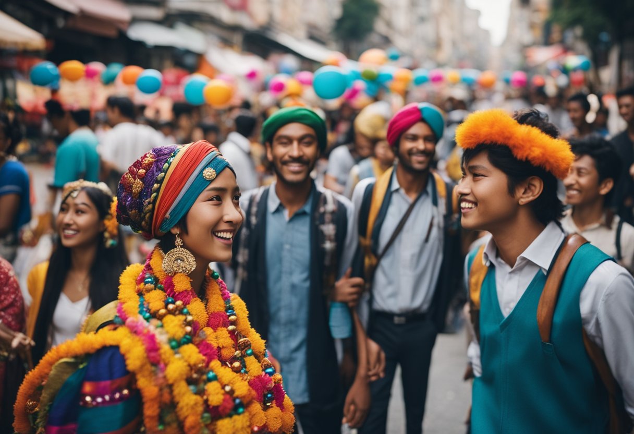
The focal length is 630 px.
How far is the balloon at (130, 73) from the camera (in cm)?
875.0
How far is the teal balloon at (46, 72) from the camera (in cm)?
720.3
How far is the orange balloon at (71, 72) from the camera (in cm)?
820.3
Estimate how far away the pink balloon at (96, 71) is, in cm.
912.5
